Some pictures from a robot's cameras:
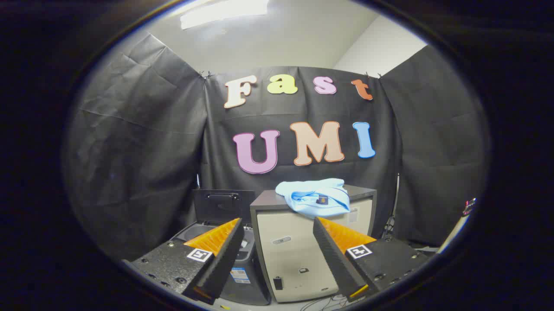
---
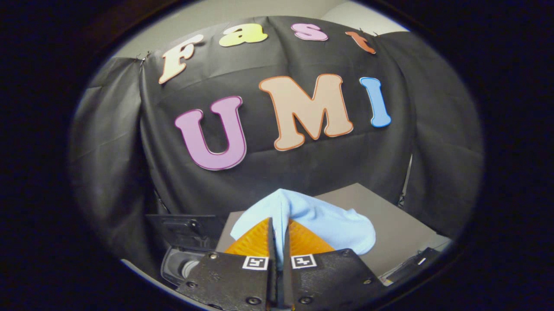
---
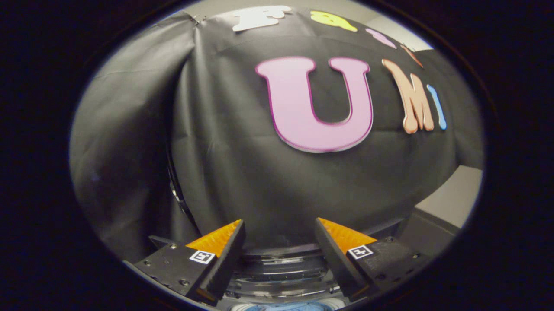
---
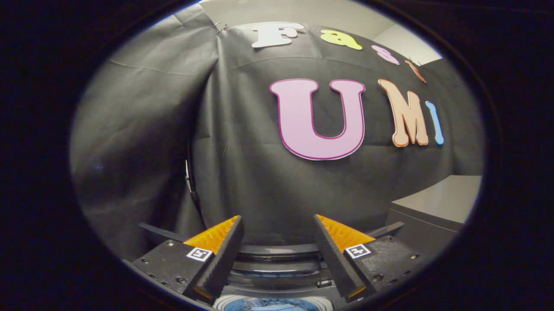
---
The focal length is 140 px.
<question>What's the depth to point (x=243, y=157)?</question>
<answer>Around 14.8 inches</answer>
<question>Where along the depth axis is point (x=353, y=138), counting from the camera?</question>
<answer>Around 14.5 inches</answer>
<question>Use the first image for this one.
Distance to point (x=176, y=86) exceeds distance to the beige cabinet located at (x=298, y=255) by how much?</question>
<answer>Around 10.5 inches</answer>
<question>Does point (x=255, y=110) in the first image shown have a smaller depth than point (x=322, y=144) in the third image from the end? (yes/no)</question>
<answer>No</answer>
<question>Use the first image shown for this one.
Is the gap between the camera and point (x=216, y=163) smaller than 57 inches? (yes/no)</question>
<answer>Yes</answer>
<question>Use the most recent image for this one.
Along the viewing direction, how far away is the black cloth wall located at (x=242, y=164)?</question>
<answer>Around 14.8 inches</answer>
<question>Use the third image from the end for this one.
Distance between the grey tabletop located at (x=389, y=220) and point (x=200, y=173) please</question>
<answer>Around 24.4 inches</answer>
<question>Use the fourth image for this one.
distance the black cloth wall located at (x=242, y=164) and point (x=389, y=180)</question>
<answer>Around 18.5 inches</answer>
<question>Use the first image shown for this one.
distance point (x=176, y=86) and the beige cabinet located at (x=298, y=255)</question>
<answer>Around 43.4 inches</answer>
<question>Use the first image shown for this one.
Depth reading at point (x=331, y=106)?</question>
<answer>Around 34.0 inches</answer>
